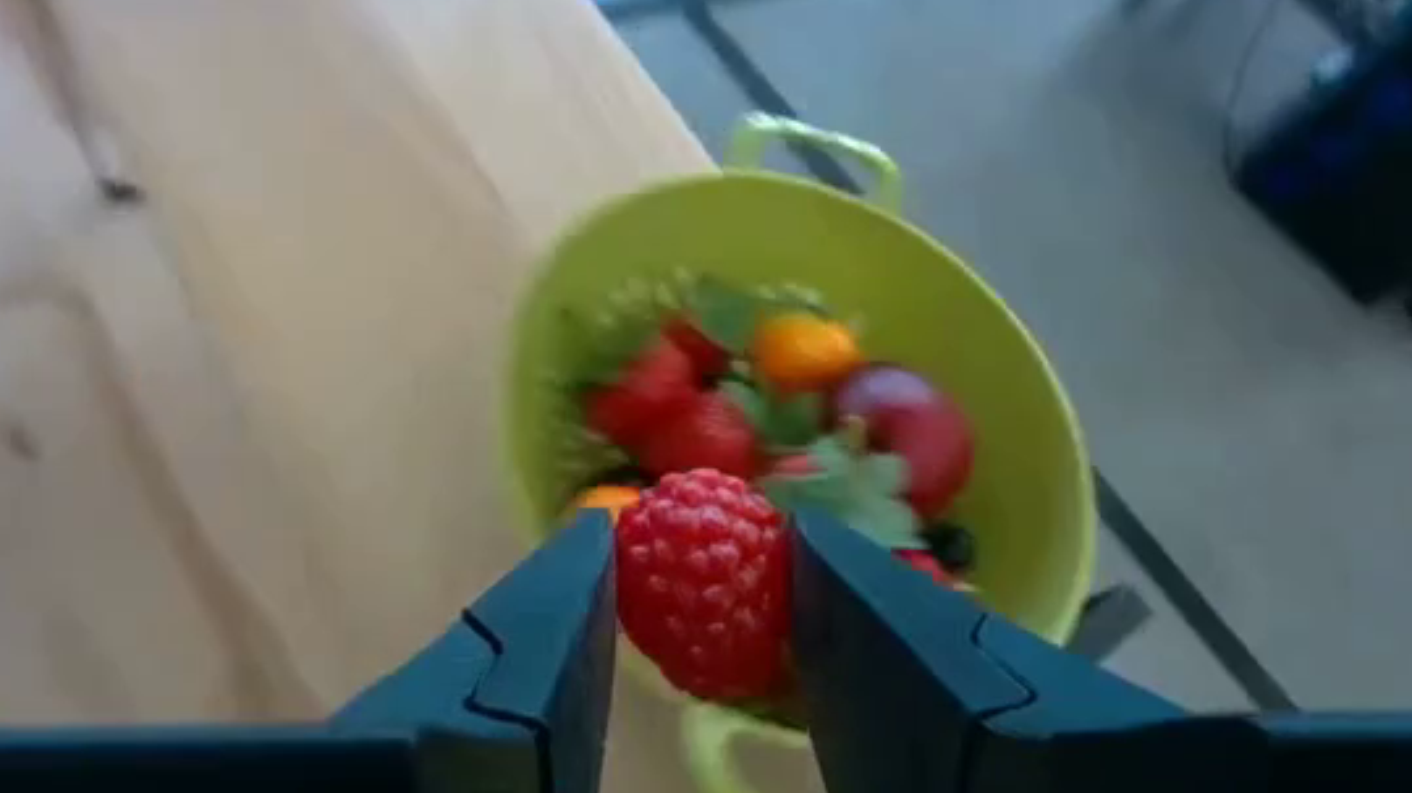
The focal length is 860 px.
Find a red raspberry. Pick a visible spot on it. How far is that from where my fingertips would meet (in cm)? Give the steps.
Where the fingertips would meet: pixel (715, 554), depth ≈ 10.9 cm
Red raspberry: pixel (700, 532), depth ≈ 9.9 cm
Forward = object depth − fingertip depth = 9.9 − 10.9 = -1.0 cm
Right of the fingertips ≈ -0.3 cm
Down from the fingertips ≈ -0.4 cm
Distance = √(forward² + right² + down²) = √((-1.0)² + (-0.3)² + (-0.4)²) = 1.1 cm
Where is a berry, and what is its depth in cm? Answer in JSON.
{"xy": [706, 440], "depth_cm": 20.8}
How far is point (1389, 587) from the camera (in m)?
1.668
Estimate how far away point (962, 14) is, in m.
2.242
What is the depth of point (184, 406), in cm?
38.8
